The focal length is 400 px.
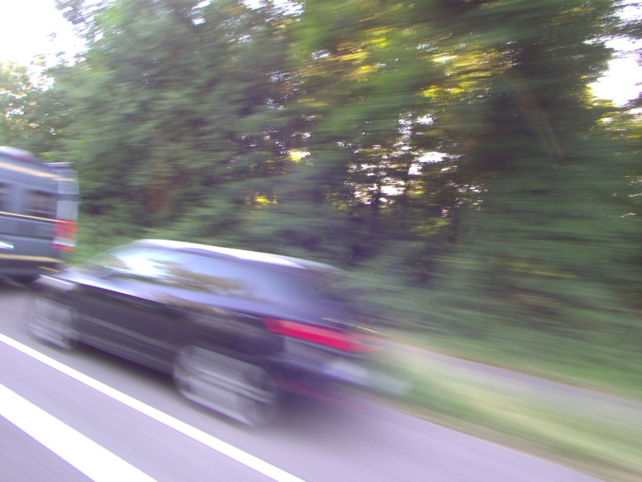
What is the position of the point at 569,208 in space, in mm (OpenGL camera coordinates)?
(5105, 634, -8411)

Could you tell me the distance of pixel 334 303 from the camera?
3.60 m

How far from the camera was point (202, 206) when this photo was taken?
15921 millimetres

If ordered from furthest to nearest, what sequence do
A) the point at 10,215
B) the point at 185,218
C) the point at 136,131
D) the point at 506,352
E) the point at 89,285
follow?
1. the point at 185,218
2. the point at 136,131
3. the point at 506,352
4. the point at 10,215
5. the point at 89,285

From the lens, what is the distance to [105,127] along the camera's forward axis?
46.3 ft

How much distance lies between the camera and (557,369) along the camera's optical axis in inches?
297

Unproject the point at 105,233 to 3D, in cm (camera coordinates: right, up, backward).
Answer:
(-906, 28, -1622)

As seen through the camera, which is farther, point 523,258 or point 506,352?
point 523,258

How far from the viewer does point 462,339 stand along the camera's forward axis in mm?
8729

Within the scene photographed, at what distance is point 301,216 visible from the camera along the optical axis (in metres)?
12.8

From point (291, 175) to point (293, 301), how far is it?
11895mm

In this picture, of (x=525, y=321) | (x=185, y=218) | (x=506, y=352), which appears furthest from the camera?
(x=185, y=218)

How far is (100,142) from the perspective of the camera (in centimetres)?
1417

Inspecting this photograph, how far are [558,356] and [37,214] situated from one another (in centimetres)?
1031

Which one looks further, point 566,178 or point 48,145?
point 48,145

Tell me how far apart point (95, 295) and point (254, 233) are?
8.71 meters

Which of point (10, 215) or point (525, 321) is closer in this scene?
point (10, 215)

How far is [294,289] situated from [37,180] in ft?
21.3

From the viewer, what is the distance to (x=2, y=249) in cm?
678

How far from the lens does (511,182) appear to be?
9.10 m

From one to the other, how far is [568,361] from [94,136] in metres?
15.3

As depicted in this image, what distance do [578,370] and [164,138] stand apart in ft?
48.3

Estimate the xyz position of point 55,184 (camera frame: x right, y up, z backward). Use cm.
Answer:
(-518, 107, -753)
